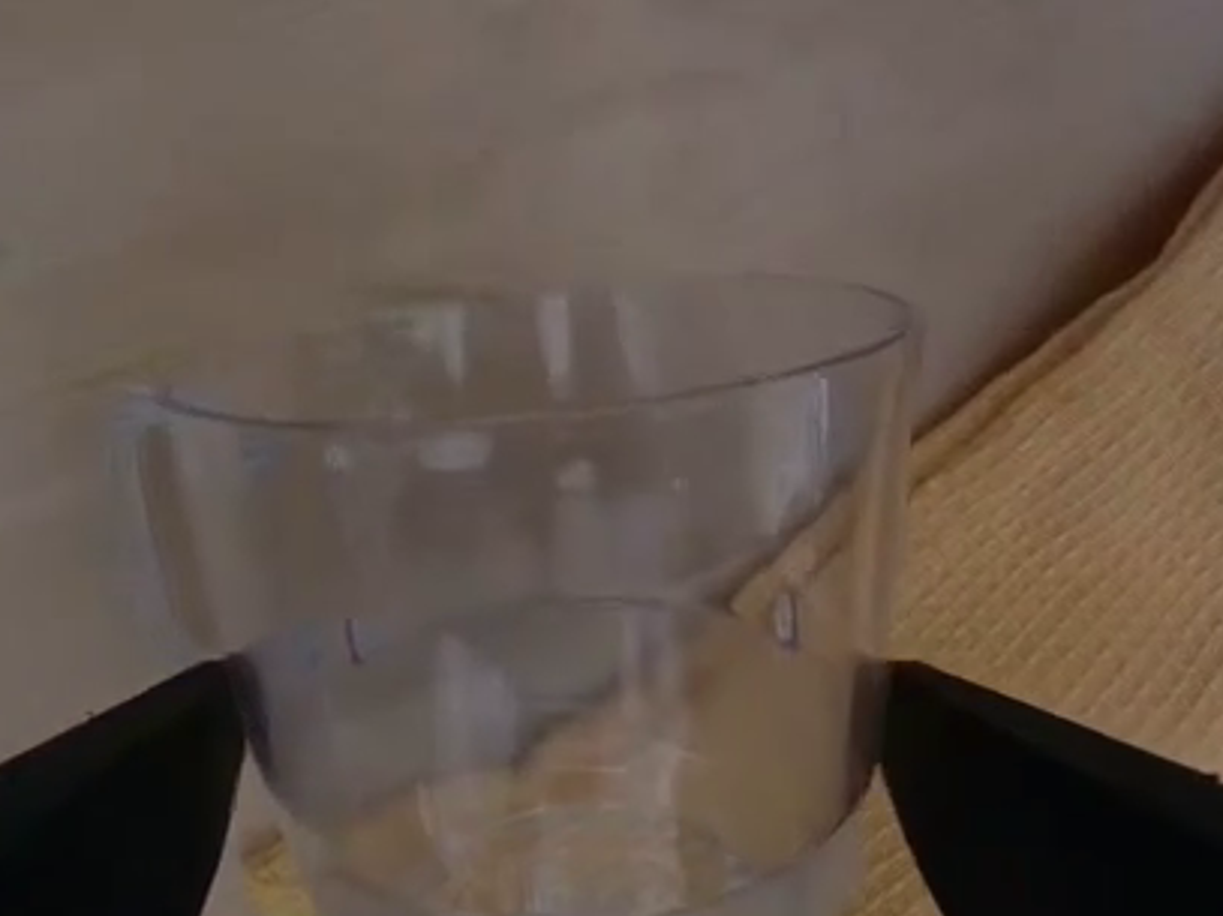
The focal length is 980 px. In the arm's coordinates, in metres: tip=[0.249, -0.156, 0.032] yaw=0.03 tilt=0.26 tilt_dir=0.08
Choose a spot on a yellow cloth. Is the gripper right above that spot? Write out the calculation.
Yellow cloth: pixel (1176, 569)
Spot straight below the gripper: (480, 581)
Error right in the image ≈ 0.104 m
Error up in the image ≈ 0.001 m
Image right, in the arm's axes = (cos(yaw), sin(yaw)) = (cos(0.03), sin(0.03)) = (1.000, 0.030)
Image up, in the arm's axes = (-sin(yaw), cos(yaw)) = (-0.030, 1.000)
Move = error right × image right + error up × image up = 0.104 × (1.000, 0.030) + 0.001 × (-0.030, 1.000) = (0.104, 0.004) m
New position = tip + move = (0.249, -0.156) + (0.104, 0.004) = (0.353, -0.152) m
Distance to move = √(0.104² + 0.004²) = 0.104 m
Lined up (within 0.02 m)? 0.104 ≥ 0.02, so no
